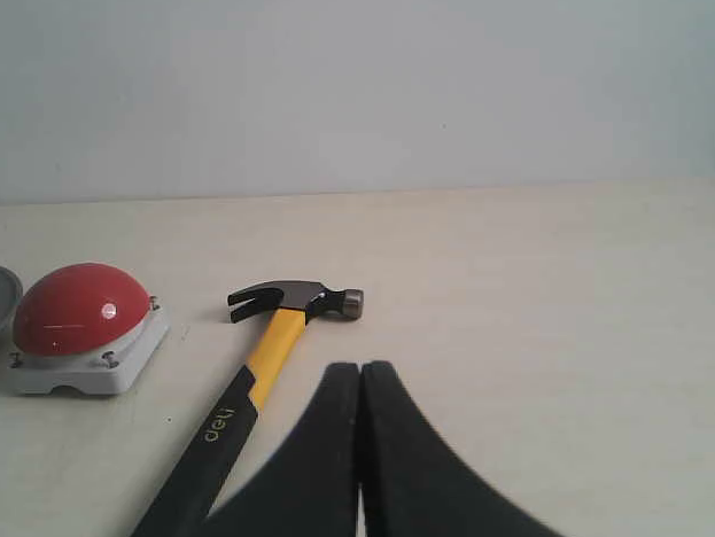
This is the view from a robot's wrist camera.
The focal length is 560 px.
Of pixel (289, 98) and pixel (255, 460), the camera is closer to pixel (255, 460).
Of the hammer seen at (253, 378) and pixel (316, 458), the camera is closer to pixel (316, 458).
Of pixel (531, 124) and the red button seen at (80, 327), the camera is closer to the red button seen at (80, 327).
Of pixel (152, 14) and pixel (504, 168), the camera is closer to pixel (152, 14).
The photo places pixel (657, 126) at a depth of 68.6 centimetres.
